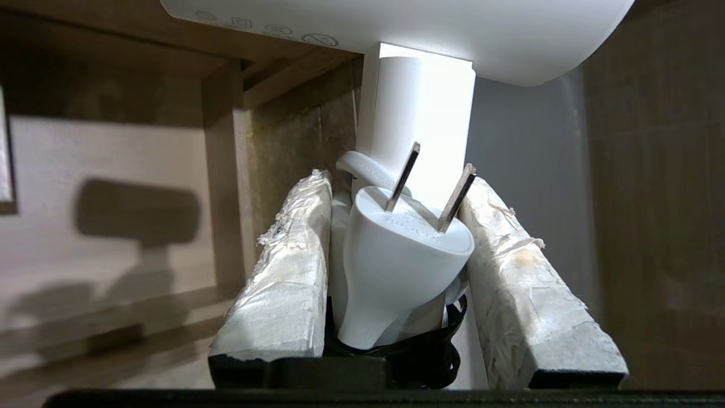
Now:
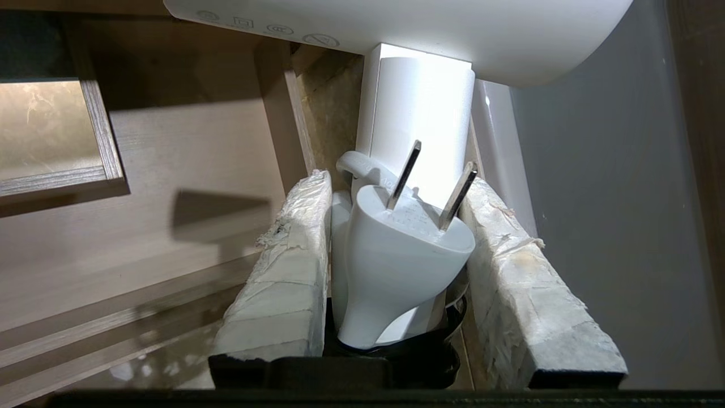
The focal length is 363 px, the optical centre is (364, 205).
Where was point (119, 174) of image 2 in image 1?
[5, 194]
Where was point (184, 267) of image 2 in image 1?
[75, 306]
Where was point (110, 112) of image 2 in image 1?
[11, 116]
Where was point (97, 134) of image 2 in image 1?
out of view
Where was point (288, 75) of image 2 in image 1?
[236, 112]
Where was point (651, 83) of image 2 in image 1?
[571, 172]
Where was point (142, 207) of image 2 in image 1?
[34, 231]
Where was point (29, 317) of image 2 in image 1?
out of view
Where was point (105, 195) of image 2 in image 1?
out of view
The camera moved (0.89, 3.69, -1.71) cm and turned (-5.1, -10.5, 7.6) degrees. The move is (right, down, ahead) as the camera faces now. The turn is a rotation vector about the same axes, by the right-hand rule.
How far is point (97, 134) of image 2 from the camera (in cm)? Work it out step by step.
Same point in image 1: out of view, so can't triangulate
Depth ≈ 45.0 cm
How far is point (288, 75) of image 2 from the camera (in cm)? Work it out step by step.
Same point in image 1: (236, 112)
Lens distortion: small
Corrected for the turn = (236, 112) rotated by (5.1, 10.5, -7.6) degrees = (292, 95)
Shift in y = 95 - 75 = 20 px
Pixels from centre = 95 - 205 = -110 px
Depth = (focal length * move down - pixels from centre * move ahead) / shift = (363 * 3.69 - (-110) * (-1.71)) / 20 = (1339.47 - 188.1) / 20 = 1151.37 / 20 = 57.6 cm
